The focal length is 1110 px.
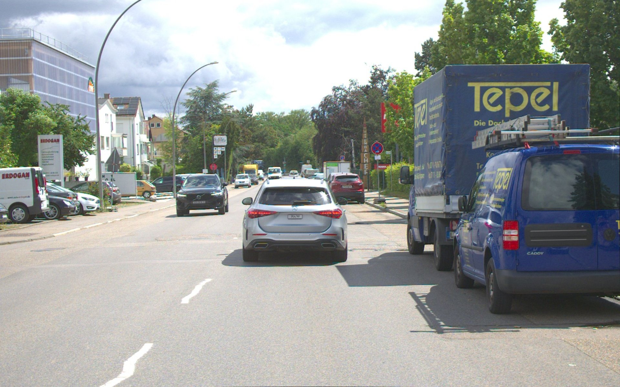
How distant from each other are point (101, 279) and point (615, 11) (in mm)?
18186

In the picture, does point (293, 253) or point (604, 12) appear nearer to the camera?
point (293, 253)

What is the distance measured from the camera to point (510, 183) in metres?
12.0

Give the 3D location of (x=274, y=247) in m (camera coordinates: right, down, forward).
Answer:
(-0.54, 0.94, 17.95)

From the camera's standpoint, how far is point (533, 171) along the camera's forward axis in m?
11.4

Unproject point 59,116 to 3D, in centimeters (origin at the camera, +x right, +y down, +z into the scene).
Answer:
(-1423, -413, 6329)

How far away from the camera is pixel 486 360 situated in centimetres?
912

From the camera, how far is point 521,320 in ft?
37.9

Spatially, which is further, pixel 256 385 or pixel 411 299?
pixel 411 299

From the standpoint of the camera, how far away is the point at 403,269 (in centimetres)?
1764

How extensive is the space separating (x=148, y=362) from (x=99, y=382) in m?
0.89

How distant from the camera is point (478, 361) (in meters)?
9.12

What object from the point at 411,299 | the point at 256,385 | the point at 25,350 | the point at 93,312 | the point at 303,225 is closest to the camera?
the point at 256,385

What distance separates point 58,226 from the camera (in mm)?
36189

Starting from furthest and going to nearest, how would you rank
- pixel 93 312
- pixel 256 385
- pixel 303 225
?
pixel 303 225 → pixel 93 312 → pixel 256 385

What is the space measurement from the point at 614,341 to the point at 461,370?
7.32 feet

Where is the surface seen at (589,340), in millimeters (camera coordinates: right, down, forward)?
(2619, 1397, 10287)

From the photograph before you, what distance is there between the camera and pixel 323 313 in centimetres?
1219

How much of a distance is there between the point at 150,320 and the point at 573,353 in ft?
15.0

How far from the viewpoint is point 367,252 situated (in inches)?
860

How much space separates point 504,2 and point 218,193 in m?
14.1

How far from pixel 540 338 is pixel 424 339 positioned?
1088 mm

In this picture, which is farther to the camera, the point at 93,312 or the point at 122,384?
the point at 93,312
